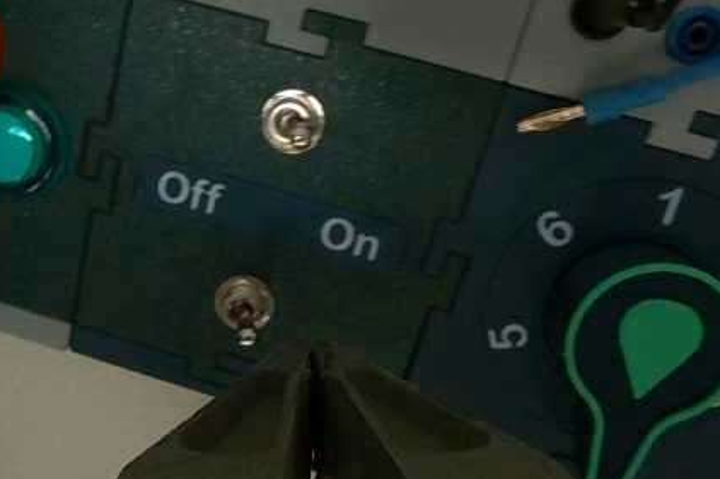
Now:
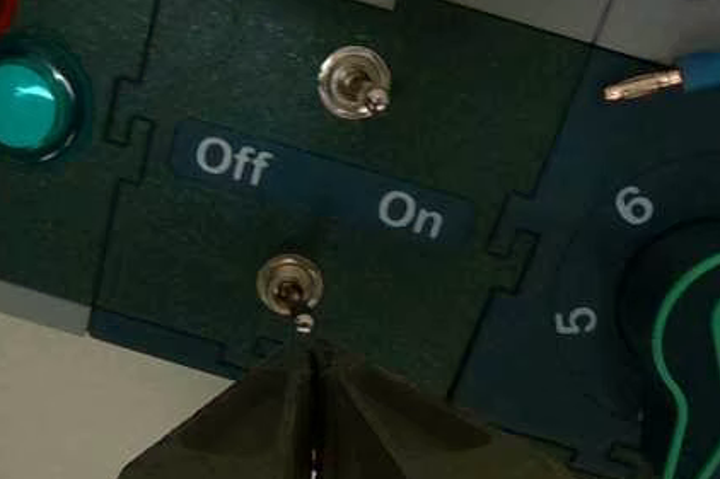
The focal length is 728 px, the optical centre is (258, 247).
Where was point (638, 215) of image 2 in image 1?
[559, 238]
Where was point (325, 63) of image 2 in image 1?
[266, 105]
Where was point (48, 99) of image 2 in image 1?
[28, 140]
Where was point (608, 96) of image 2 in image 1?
[521, 129]
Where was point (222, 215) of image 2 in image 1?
[182, 241]
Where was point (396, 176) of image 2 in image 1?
[334, 204]
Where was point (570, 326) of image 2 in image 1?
[503, 341]
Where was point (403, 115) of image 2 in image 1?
[337, 149]
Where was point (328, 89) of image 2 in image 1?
[269, 127]
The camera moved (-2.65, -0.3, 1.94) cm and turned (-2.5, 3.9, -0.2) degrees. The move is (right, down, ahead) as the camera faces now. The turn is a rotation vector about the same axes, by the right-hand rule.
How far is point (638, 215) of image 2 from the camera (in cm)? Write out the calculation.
Same point in image 1: (559, 238)
Lens distortion: small
Without the rotation = (559, 238) rotated by (2.5, -3.9, 0.2) degrees = (503, 208)
Shift in x = 503 - 638 = -135 px
Pixels from centre = 503 - 258 = 245 px
Depth = (focal length * move right - pixels from centre * move ahead) / shift = (728 * (-2.65) - 245 * 1.94) / (-135) = (-1929.2 - 475.3) / (-135) = -2404.5 / (-135) = 17.8 cm
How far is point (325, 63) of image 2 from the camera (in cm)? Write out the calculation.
Same point in image 1: (266, 105)
Lens distortion: small
Without the rotation = (266, 105) rotated by (2.5, -3.9, 0.2) degrees = (217, 71)
Shift in x = 217 - 325 = -108 px
Pixels from centre = 217 - 258 = -41 px
Depth = (focal length * move right - pixels from centre * move ahead) / shift = (728 * (-2.65) - (-41) * 1.94) / (-108) = (-1929.2 - (-79.54)) / (-108) = -1849.66 / (-108) = 17.1 cm
